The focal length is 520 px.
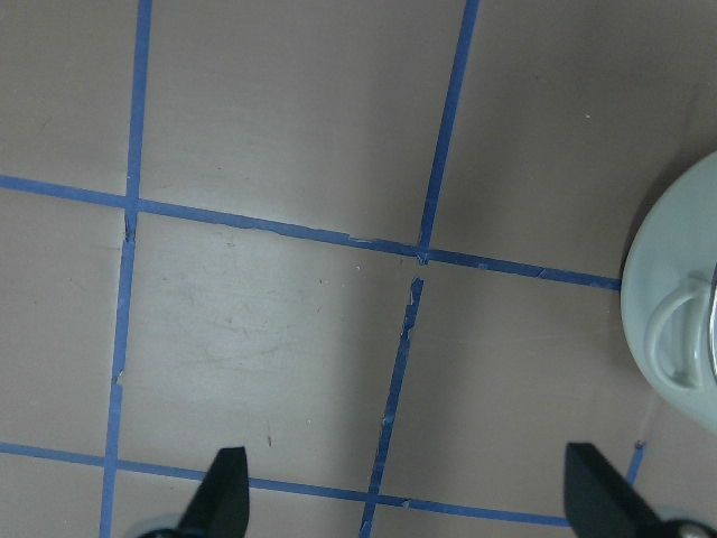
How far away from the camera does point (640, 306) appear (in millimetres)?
394

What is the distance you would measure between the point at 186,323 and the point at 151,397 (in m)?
0.077

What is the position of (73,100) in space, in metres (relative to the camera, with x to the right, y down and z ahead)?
(-0.220, -0.131, 0.396)

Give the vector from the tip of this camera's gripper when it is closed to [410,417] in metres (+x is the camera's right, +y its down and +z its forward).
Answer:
(0.032, 0.075, 0.309)

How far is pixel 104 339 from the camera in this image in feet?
1.450

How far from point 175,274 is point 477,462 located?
12.57 inches

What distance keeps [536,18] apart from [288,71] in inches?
7.57

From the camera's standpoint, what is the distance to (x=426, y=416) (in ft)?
1.540

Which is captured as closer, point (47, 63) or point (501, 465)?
point (47, 63)

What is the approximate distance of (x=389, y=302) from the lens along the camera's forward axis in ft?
1.453

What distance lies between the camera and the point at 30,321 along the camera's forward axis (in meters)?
0.436

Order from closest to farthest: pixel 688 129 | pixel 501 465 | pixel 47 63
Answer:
pixel 47 63
pixel 688 129
pixel 501 465

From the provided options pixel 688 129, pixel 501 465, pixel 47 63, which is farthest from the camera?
pixel 501 465

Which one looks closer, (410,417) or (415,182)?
(415,182)

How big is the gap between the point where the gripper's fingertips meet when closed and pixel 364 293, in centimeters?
28.3

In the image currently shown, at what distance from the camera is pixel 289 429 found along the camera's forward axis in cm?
46.8

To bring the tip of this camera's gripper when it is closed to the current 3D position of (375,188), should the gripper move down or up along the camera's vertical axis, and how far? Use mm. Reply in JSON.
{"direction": "up", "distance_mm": 124}

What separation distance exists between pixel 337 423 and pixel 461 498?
0.141 meters

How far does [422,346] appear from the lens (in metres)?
0.453

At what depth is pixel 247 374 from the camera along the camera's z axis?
454mm

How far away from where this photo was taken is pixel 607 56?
40.2 centimetres

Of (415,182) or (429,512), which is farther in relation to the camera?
(429,512)

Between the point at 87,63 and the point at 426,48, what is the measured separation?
0.256 meters

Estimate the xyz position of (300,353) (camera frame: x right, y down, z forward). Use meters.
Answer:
(-0.053, 0.072, 0.451)

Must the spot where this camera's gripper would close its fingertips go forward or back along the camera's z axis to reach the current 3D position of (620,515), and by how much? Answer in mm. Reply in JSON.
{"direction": "back", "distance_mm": 46}

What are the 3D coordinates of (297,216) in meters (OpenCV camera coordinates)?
(-0.052, -0.044, 0.423)

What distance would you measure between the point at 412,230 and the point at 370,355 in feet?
0.380
